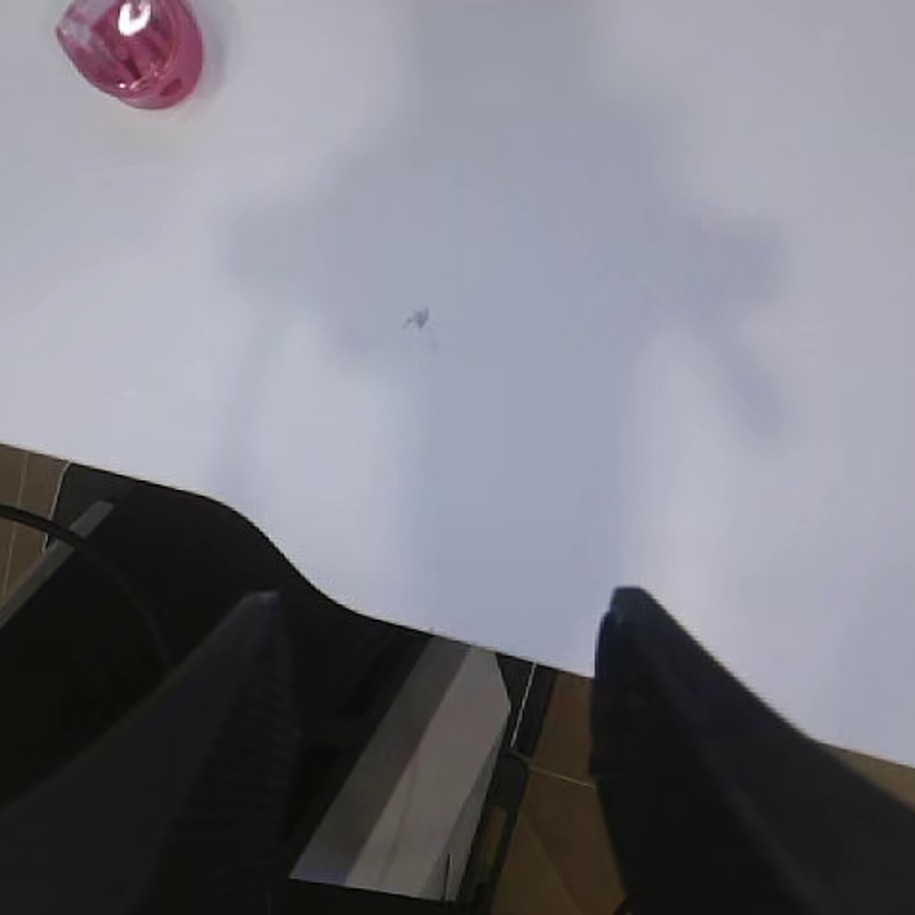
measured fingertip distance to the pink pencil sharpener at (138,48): 22.8 cm.
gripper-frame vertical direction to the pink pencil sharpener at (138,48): Up.
